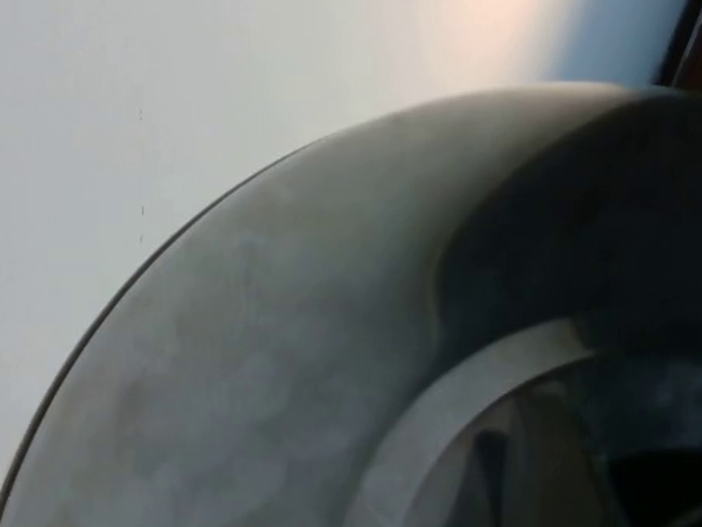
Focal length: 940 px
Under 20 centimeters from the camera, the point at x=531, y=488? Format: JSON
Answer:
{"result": true}
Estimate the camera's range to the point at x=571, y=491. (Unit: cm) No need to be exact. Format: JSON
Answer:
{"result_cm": 9}
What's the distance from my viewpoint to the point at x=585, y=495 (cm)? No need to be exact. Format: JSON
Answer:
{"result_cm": 9}
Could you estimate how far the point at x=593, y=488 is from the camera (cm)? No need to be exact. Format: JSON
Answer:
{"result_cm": 9}
